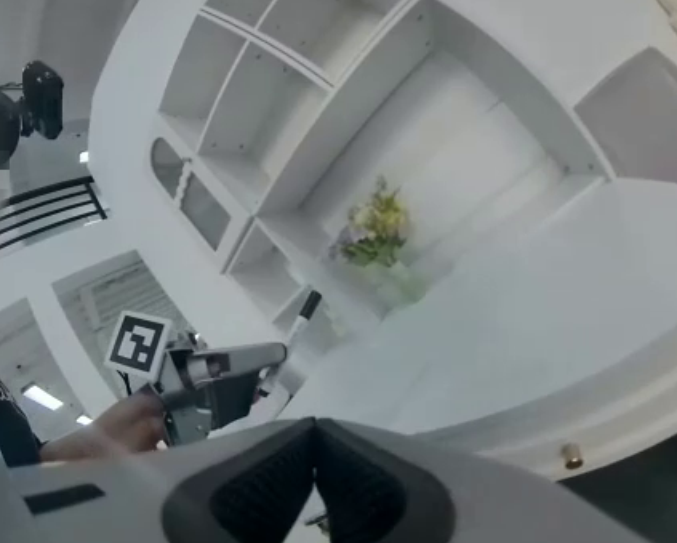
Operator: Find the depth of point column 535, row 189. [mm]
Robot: Point column 535, row 189 sits about 552 mm away.
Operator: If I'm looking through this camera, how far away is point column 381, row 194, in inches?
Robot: About 24.9 in from the camera.
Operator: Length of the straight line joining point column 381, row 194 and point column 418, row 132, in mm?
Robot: I get 230 mm.
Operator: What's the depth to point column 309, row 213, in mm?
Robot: About 882 mm.
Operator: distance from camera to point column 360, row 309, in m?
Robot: It's 0.747 m away.
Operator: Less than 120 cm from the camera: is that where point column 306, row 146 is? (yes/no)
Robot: yes
